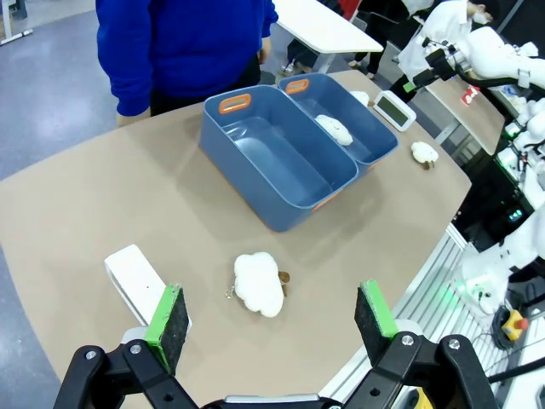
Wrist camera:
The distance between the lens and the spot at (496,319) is 79.5 centimetres.
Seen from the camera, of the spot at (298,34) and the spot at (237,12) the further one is the spot at (298,34).
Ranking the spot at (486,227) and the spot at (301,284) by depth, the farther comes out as the spot at (486,227).
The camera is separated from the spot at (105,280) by 39.9 centimetres.
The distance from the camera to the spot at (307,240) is 55.9 centimetres.
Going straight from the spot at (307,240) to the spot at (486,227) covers 278.9 centimetres.
